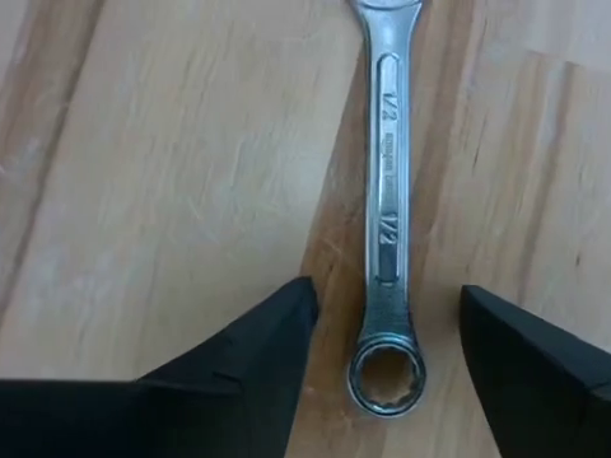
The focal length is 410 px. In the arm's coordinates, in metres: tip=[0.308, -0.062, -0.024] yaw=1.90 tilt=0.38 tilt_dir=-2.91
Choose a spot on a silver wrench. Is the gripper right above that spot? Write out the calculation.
Silver wrench: pixel (388, 192)
Where the gripper would land: (381, 304)
Gap right in the image ≈ -0.001 m
Gap up in the image ≈ 0.027 m
Image right, in the arm's axes = (cos(yaw), sin(yaw)) = (cos(1.90), sin(1.90)) = (-0.323, 0.946)
Image up, in the arm's axes = (-sin(yaw), cos(yaw)) = (-0.946, -0.323)
Move = gap right * image right + gap up * image up = -0.001 * (-0.323, 0.946) + 0.027 * (-0.946, -0.323) = (-0.025, -0.010) m
Goal = tip + move = (0.308, -0.062) + (-0.025, -0.010) = (0.283, -0.072) m
Distance to move = sqrt((-0.025)^2 + (-0.010)^2) = 0.027 m
Lined up (within 0.02 m)? 0.027 >= 0.02, so no
